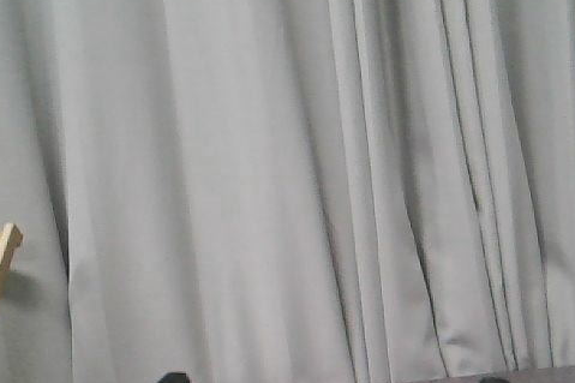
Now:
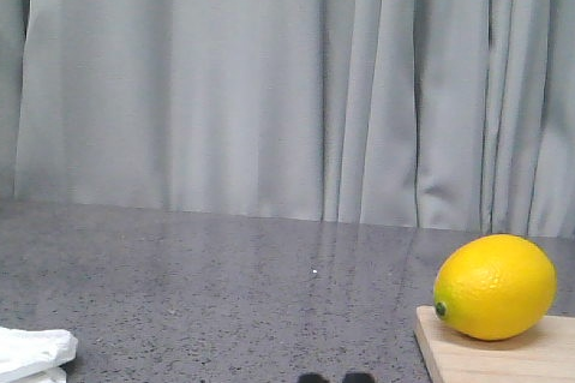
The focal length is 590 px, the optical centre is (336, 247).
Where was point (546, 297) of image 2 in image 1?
out of view
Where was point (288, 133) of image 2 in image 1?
[311, 317]
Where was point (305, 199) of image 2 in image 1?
[337, 370]
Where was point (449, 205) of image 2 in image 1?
[472, 352]
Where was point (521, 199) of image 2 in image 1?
[539, 333]
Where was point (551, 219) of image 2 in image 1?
[572, 347]
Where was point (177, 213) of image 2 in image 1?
out of view
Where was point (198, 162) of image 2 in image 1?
[234, 355]
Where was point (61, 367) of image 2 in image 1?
out of view
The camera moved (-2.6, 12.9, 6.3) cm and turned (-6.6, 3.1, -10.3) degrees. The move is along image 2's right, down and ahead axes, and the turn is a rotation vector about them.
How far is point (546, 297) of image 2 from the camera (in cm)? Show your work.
Match in image 1: out of view, so can't triangulate
Depth ≈ 37.4 cm
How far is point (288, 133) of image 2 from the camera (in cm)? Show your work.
Match in image 1: (311, 317)
Lens distortion: small
With the camera's turn undone = (311, 317) rotated by (6.6, -3.1, 10.3) degrees = (273, 241)
Parallax in y = 241 − 133 = 108 px
Pixels from centre = 241 − 247 = -6 px
Depth = (focal length × move down − pixels from centre × move ahead) ÷ parallax = (590 × 12.9 − (-6) × 6.3) ÷ 108 = (7611 − (-37.8)) ÷ 108 = 7648.8 ÷ 108 = 70.8 cm
